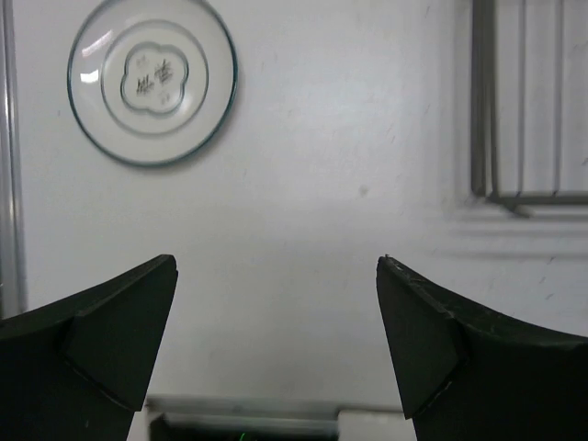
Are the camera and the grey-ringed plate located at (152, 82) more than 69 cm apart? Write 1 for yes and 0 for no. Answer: 0
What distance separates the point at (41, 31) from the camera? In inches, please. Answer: 15.4 in.
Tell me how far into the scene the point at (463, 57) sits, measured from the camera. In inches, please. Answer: 13.5 in.
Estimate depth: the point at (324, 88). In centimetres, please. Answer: 35.9 cm.
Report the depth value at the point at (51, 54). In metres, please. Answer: 0.391 m.
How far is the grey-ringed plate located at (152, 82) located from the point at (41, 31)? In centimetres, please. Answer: 14.2 cm.
